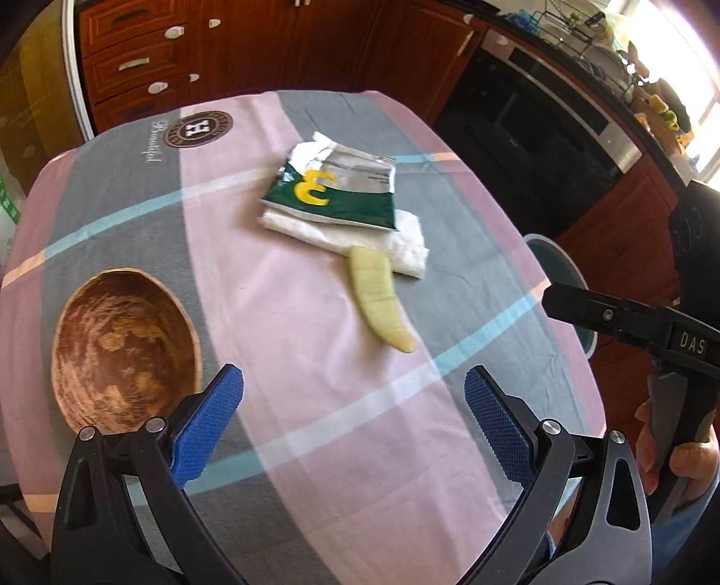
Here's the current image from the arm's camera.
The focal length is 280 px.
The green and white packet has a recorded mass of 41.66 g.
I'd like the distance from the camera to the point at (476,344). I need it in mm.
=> 205
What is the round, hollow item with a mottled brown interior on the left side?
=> It is a wooden bowl.
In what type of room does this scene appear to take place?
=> A kitchen
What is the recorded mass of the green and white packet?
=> 41.66 g
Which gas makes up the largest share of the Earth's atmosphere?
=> Nitrogen
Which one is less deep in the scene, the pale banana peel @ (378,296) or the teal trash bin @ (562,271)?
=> pale banana peel
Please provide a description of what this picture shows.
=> A two-fingered gripper is positioned above a cloth-covered table holding a brown bowl, a green and white packet, a folded white item and a curved yellow-green object, with kitchen cabinets in the background.
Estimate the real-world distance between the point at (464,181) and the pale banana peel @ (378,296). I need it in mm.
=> 219
